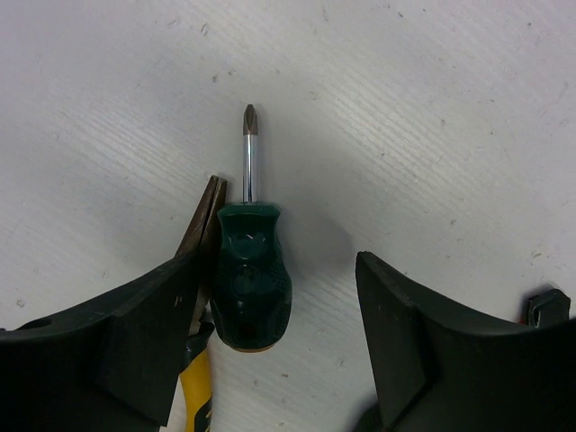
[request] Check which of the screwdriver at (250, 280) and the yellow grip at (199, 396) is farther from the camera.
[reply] the yellow grip
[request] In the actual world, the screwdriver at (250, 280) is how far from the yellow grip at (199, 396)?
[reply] 74 millimetres
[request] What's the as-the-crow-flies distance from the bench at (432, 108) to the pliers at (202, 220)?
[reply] 106 millimetres
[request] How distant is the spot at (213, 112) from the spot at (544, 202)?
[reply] 149 millimetres
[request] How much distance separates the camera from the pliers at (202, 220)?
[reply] 147 millimetres
